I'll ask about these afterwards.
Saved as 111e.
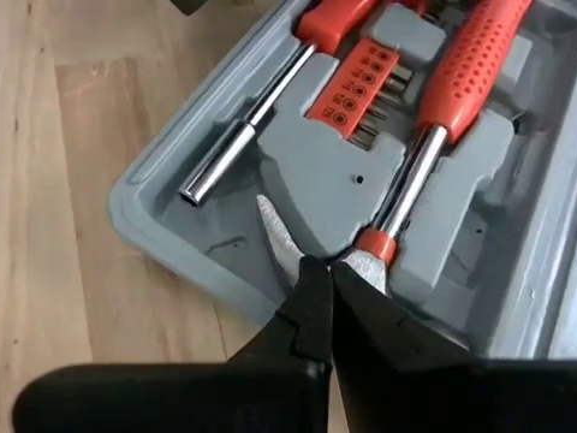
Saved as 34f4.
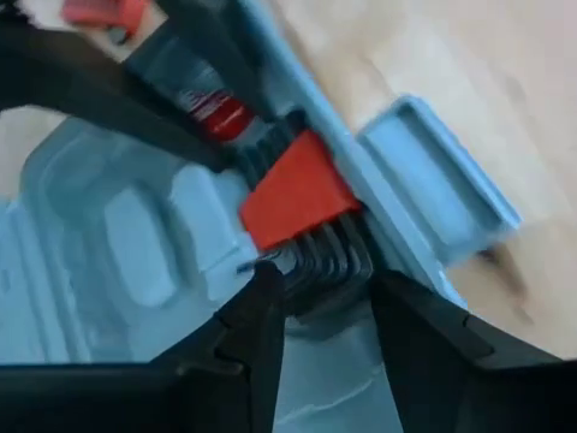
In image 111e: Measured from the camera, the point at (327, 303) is 0.079 metres away.
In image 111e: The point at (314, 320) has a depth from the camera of 0.071 metres.
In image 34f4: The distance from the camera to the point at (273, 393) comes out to 0.084 metres.
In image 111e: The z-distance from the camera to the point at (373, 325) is 0.069 metres.
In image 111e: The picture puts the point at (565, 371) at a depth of 0.034 metres.
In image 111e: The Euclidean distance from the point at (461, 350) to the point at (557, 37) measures 0.183 metres.
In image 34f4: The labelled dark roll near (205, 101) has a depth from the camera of 0.141 metres.
